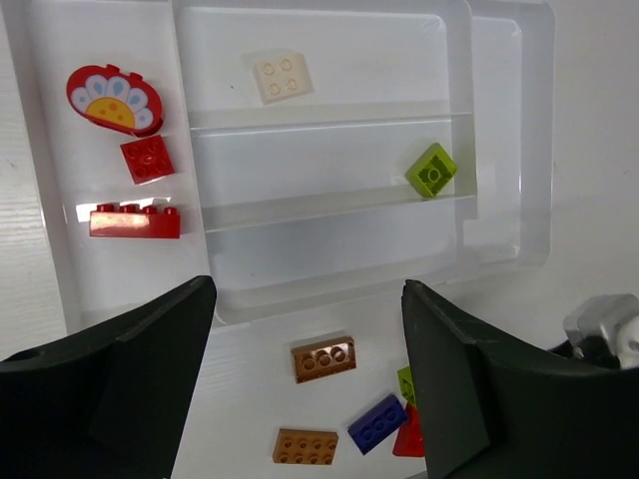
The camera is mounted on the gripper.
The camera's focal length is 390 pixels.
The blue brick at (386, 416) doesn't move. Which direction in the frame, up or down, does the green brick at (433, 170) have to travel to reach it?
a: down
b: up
a: down
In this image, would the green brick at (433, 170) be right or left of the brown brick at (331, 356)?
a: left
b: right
b: right
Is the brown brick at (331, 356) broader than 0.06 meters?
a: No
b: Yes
a: No
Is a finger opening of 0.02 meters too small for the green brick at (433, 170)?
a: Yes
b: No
a: Yes
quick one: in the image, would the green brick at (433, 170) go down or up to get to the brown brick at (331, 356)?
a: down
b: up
a: down
